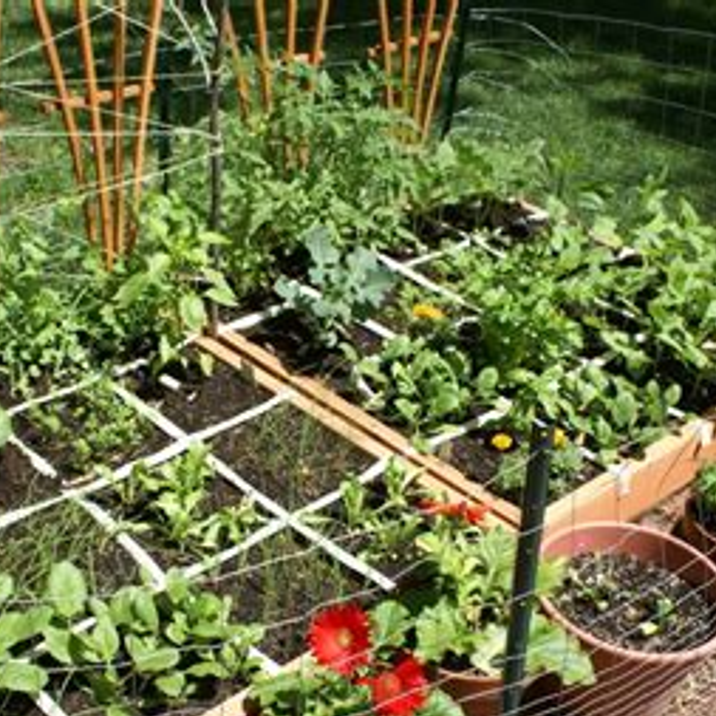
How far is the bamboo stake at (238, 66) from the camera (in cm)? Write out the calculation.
Edge pixels: (226, 4), (247, 114)
True size ≈ 36.4 cm
Apparent size = sqrt((247 - 226)^2 + (114 - 4)^2) = 112 px
Focal length ≈ 1310 px
Depth = focal length * true size / apparent size = 1310 * 36.4 / 112 = 425.8 cm
